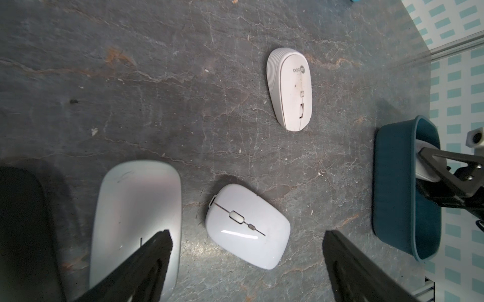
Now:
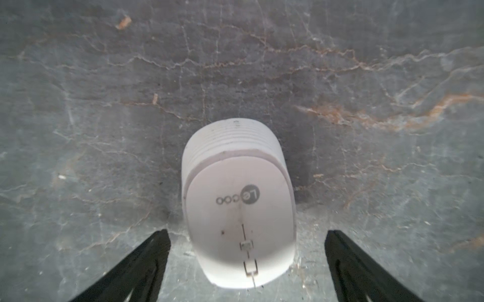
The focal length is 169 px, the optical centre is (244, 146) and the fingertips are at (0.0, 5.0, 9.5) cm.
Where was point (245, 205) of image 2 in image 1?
[302, 73]
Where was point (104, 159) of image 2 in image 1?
[227, 64]
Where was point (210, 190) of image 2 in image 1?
[291, 65]
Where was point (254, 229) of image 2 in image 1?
[304, 85]
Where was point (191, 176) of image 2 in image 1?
[283, 58]
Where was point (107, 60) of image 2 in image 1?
[228, 15]
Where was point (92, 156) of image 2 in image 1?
[222, 61]
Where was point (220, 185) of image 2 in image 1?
[293, 63]
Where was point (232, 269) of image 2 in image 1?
[295, 109]
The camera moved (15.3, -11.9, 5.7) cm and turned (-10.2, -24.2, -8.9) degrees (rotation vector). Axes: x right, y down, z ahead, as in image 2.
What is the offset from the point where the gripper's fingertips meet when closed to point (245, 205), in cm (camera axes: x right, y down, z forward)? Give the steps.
Same point in image 1: (302, 73)
Lens distortion: small
With the camera's turn undone = (302, 73) rotated by (10.2, 24.2, 8.9) degrees = (439, 22)
Parallax in x = 439 - 245 = 194 px
Pixels from centre = 439 - 244 = 195 px
Depth = (focal length · move right - pixels from centre · move ahead) / parallax = (169 · 15.3 - 195 · 5.7) / 194 = (2585.7 - 1111.5) / 194 = 1474.2 / 194 = 7.6 cm
Right of the camera ≈ 0.1 cm
Down from the camera ≈ 2.5 cm
Offset = (right, down, depth) - fingertips = (0.1, 2.5, 7.6) - (0.0, 5.0, 9.5) = (0.1, -2.5, -1.9) cm
Would closing now pinch that exact spot? no
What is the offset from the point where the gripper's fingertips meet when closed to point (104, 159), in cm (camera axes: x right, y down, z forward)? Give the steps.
Same point in image 1: (227, 64)
Lens distortion: small
With the camera's turn undone = (227, 64) rotated by (10.2, 24.2, 8.9) degrees = (321, 19)
Parallax in x = 321 - 104 = 217 px
Pixels from centre = 321 - 244 = 77 px
Depth = (focal length · move right - pixels from centre · move ahead) / parallax = (169 · 15.3 - 77 · 5.7) / 217 = (2585.7 - 438.9) / 217 = 2146.8 / 217 = 9.9 cm
Right of the camera = (x - centre x) · depth / focal length = (104 - 244) · 9.9 / 169 = -8.2 cm
Down from the camera = (y - centre y) · depth / focal length = (159 - 146) · 9.9 / 169 = 0.8 cm
Offset = (right, down, depth) - fingertips = (-8.2, 0.8, 9.9) - (0.0, 5.0, 9.5) = (-8.2, -4.2, 0.4) cm
Would closing now pinch that exact spot? no
